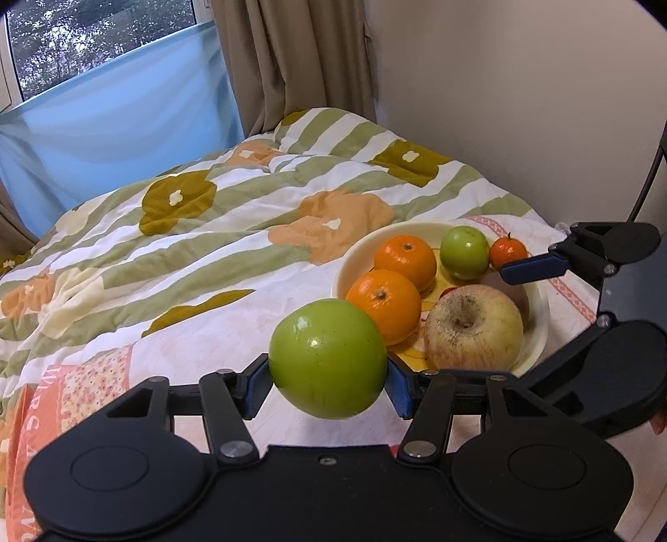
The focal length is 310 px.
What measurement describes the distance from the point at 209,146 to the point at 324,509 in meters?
1.495

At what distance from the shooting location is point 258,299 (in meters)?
0.319

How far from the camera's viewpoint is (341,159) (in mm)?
808

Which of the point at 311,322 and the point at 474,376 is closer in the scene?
the point at 474,376

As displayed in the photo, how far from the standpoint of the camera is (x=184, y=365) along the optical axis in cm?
26.8

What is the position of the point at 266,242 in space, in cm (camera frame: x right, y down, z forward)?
(-13.6, -10.1, 66.2)

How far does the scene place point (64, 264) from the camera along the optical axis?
68.5cm

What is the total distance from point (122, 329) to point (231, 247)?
0.311m

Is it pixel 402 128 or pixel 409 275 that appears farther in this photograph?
pixel 402 128

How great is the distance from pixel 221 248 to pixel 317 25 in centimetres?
103.6

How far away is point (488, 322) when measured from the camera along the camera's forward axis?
0.605 ft

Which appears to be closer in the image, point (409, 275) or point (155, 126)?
point (409, 275)

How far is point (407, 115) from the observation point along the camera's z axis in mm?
1151

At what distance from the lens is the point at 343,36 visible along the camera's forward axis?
102.2cm

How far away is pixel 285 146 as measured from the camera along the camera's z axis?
3.446 ft

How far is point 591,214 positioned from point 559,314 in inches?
26.74

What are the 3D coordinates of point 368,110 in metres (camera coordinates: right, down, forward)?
(0.187, -0.841, 1.282)

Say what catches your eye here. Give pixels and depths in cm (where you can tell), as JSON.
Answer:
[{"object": "plain cream wall", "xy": [520, 104], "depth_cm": 67.8}, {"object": "window", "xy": [96, 37]}, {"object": "pale blue sheer curtain", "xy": [116, 109], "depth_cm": 91.4}, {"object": "bed", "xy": [249, 217], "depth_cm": 72.4}]
